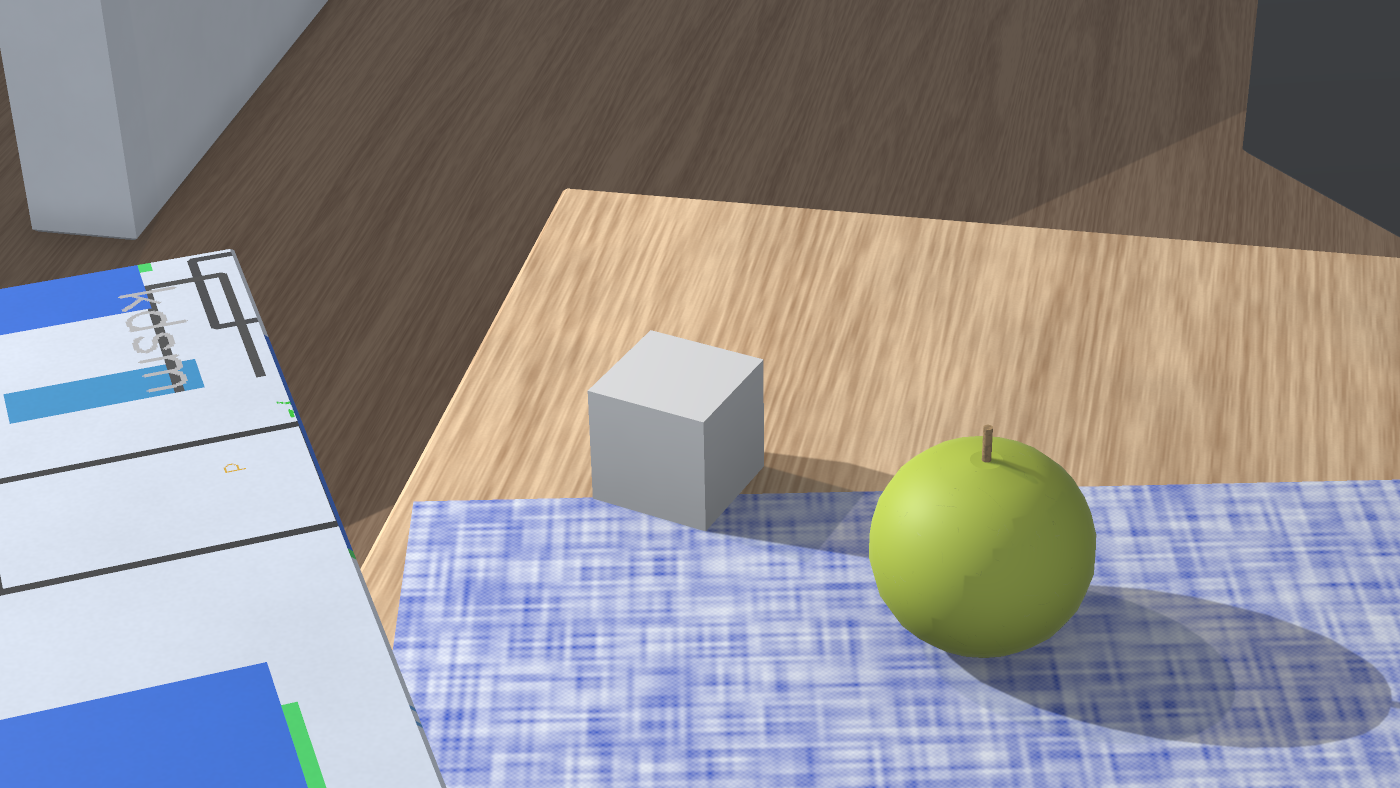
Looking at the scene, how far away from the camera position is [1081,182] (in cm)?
233.3

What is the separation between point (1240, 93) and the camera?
2.480 m

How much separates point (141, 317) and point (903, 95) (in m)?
2.093

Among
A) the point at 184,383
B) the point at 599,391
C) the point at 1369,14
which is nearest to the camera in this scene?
the point at 184,383

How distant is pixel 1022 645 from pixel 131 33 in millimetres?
1680

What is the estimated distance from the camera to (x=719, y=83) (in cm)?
251.9

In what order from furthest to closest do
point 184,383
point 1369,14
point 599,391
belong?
point 599,391, point 1369,14, point 184,383

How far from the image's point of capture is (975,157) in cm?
237.8

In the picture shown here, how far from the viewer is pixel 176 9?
2305mm

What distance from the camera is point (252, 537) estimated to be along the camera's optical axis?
1.247 ft

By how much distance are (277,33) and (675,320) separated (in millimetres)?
1787

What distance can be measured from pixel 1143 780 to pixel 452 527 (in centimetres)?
21.6

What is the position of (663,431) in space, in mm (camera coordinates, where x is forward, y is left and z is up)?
(736, 10, -11)

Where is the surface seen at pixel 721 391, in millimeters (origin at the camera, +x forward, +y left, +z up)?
(741, -6, 1)

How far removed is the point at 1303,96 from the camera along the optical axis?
0.636 metres

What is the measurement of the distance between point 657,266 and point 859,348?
0.281 feet

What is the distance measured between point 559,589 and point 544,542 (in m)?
0.023

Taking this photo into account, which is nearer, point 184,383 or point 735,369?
point 184,383

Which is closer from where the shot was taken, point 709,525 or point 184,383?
point 184,383

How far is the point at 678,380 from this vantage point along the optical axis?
0.746m

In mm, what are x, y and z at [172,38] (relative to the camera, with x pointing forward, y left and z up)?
(2302, 468, 315)

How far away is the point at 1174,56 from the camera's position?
2552mm
